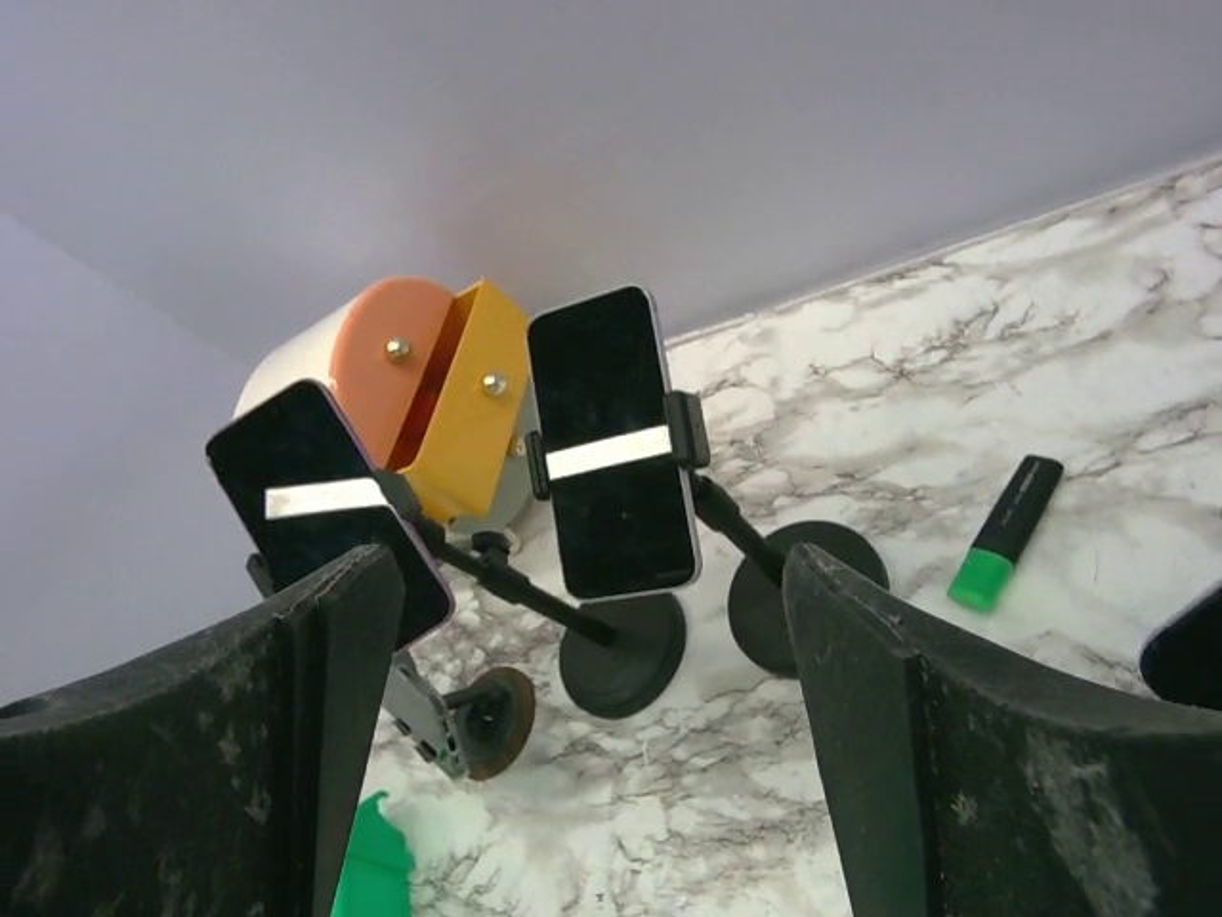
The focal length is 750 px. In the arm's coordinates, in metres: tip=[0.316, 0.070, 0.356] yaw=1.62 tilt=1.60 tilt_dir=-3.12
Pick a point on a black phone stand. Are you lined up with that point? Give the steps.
Black phone stand: pixel (753, 606)
Where the gripper would land if it went straight down: (1012, 898)
Error right in the image ≈ -0.103 m
Error up in the image ≈ 0.191 m
Image right, in the arm's axes = (cos(yaw), sin(yaw)) = (cos(1.62), sin(1.62)) = (-0.049, 0.999)
Image up, in the arm's axes = (-sin(yaw), cos(yaw)) = (-0.999, -0.049)
Move = error right × image right + error up × image up = -0.103 × (-0.049, 0.999) + 0.191 × (-0.999, -0.049) = (-0.186, -0.112) m
Target = tip + move = (0.316, 0.070) + (-0.186, -0.112) = (0.130, -0.042) m
Length of the move = √((-0.186)² + (-0.112)²) = 0.217 m
Lined up (within 0.02 m)? 0.217 ≥ 0.02, so no
